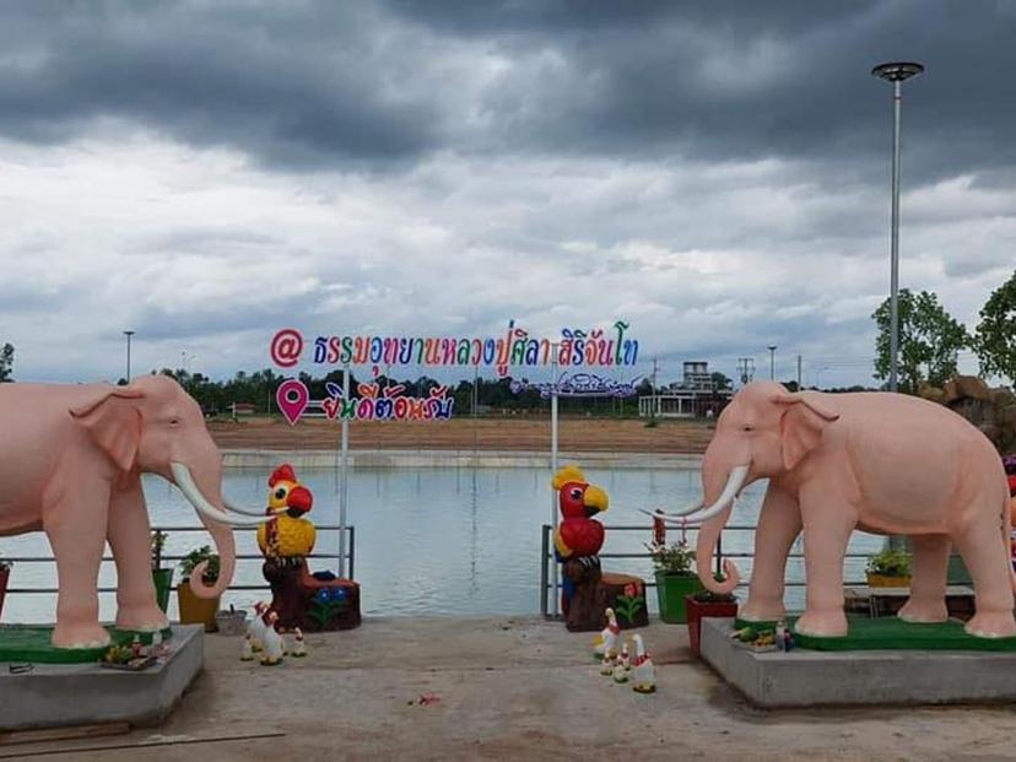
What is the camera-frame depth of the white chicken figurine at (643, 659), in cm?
703.1
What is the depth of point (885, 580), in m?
9.617
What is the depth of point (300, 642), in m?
8.094
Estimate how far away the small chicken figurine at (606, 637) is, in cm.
776.2
